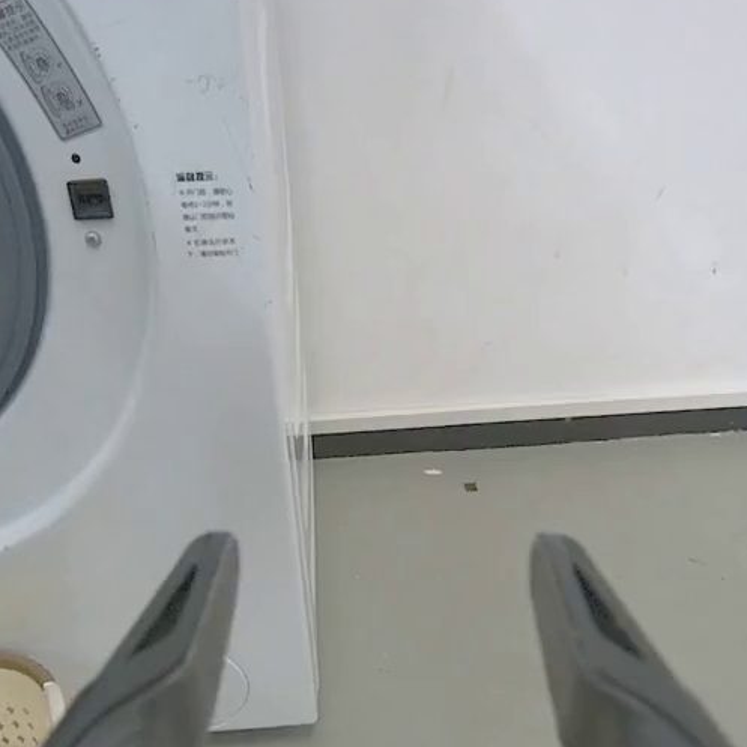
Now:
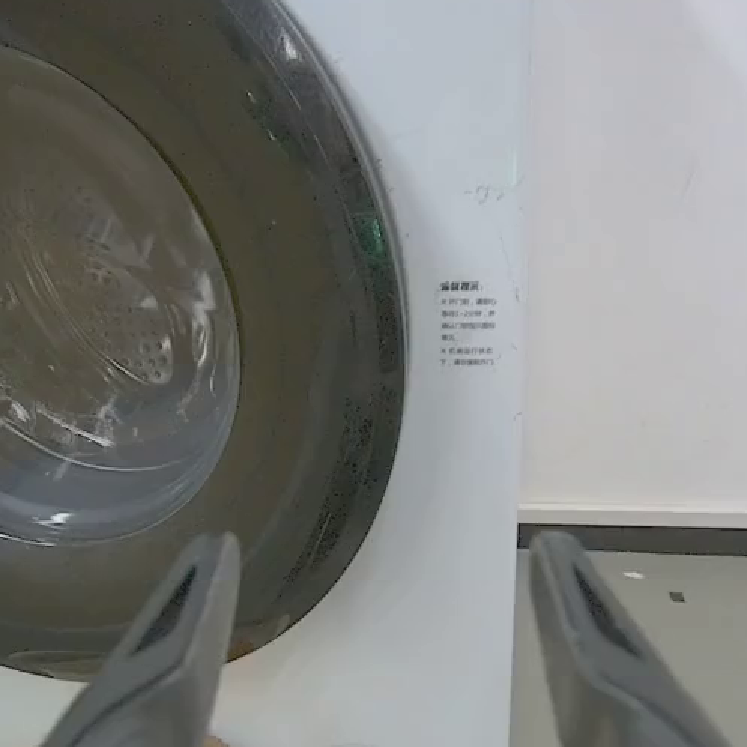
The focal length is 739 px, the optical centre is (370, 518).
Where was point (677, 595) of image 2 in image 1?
[470, 486]
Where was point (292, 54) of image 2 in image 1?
out of view
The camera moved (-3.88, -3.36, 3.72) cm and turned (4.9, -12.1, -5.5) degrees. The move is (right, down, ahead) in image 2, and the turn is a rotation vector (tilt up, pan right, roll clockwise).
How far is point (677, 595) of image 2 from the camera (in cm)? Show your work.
Same point in image 1: (470, 486)
Lens distortion: small
Corrected for the turn = (470, 486) rotated by (-4.9, 12.1, 5.5) degrees = (636, 567)
Disparity in x = 636 − 677 = -41 px
Pixels from centre = 636 − 370 = 266 px
Depth = (focal length × move right − pixels from centre × move ahead) / disparity = (739 × (-3.88) − 266 × 3.72) / (-41) = (-2867.32 − 989.52) / (-41) = -3856.84 / (-41) = 94.1 cm
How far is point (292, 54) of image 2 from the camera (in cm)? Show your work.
Same point in image 1: out of view, so can't triangulate
Estimated depth ≈ 30.1 cm
